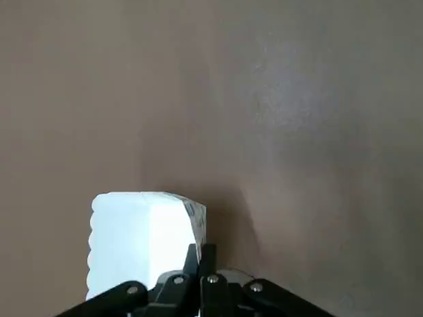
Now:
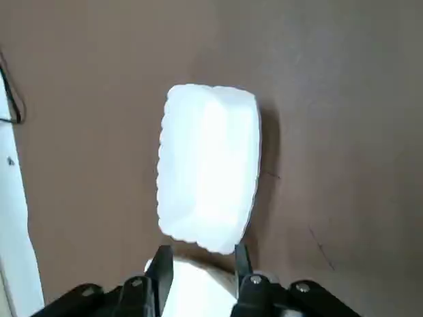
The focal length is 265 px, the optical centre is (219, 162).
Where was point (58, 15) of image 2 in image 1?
[2, 95]
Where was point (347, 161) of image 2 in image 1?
[328, 259]
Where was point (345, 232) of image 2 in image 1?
out of view
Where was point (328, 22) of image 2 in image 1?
[285, 100]
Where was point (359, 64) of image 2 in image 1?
[326, 146]
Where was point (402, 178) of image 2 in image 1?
[398, 282]
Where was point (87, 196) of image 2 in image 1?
[44, 292]
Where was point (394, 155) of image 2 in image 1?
[383, 253]
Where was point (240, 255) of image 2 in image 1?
on the gripper
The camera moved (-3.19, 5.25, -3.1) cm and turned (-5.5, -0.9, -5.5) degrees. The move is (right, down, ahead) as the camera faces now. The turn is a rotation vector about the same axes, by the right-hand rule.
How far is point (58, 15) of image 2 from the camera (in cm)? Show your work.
Same point in image 1: (2, 95)
Lens distortion: small
With the camera's turn undone = (2, 95) rotated by (5.5, 0.9, 5.5) degrees = (11, 47)
Disparity in x = 11 - 58 = -47 px
Pixels from centre = 11 - 219 = -208 px
Depth = (focal length * move right - pixels from centre * move ahead) / disparity = (265 * (-3.19) - (-208) * (-3.1)) / (-47) = (-845.35 - 644.8) / (-47) = -1490.15 / (-47) = 31.7 cm
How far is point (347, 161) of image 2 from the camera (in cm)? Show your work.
Same point in image 1: (328, 259)
Lens distortion: small
With the camera's turn undone = (328, 259) rotated by (5.5, 0.9, 5.5) degrees = (321, 241)
Disparity in y = 241 - 161 = 80 px
Pixels from centre = 241 - 162 = 79 px
Depth = (focal length * move down - pixels from centre * move ahead) / disparity = (265 * 5.25 - 79 * (-3.1)) / 80 = (1391.25 - (-244.9)) / 80 = 1636.15 / 80 = 20.5 cm
